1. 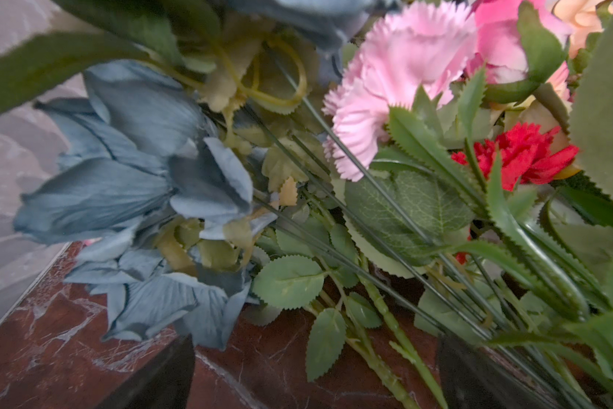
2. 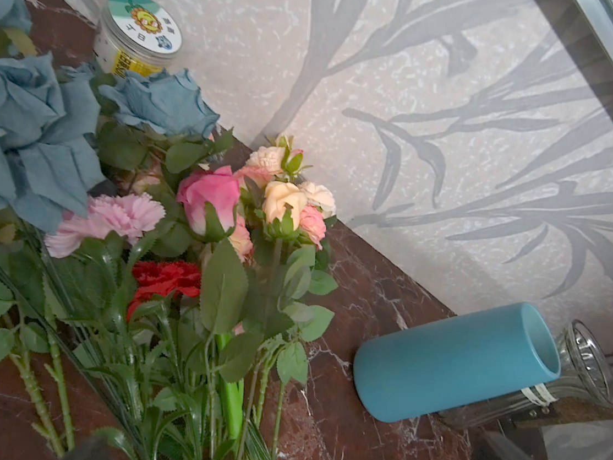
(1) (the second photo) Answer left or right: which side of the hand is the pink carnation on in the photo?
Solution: left
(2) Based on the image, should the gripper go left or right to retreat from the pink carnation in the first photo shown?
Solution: left
